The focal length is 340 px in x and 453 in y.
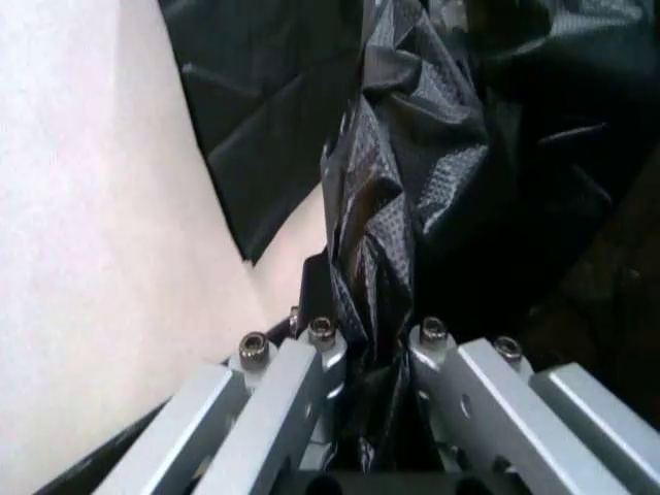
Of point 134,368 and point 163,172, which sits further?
point 134,368

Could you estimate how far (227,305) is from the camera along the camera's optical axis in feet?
1.531

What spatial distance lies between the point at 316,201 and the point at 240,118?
0.540 ft

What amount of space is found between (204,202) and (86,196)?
11.5 centimetres

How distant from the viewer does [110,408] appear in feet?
1.422

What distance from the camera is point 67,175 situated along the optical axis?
311 mm

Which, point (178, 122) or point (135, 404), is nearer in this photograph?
point (178, 122)

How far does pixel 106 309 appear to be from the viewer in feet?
1.243

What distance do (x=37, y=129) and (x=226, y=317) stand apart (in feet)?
0.863

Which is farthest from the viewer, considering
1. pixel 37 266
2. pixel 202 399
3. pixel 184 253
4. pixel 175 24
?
pixel 184 253

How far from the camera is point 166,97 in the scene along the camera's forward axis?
328 millimetres

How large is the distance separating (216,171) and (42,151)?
0.149m

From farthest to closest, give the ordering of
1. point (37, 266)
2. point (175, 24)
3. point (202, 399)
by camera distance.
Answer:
point (37, 266) > point (175, 24) > point (202, 399)

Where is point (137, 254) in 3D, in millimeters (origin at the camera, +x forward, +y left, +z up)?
(373, 214, -4)

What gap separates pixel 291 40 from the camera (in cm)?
35.8

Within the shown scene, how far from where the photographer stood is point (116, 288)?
375 mm

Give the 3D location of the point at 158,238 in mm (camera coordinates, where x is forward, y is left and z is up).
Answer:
(378, 193, 9)

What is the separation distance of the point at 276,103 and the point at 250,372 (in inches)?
12.47

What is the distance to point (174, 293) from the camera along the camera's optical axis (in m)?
0.416

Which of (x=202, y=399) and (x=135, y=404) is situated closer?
(x=202, y=399)

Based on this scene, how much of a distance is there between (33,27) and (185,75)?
0.386 feet

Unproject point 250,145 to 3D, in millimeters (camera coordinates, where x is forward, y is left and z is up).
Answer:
(349, 81, 81)

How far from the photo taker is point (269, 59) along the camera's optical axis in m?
0.345
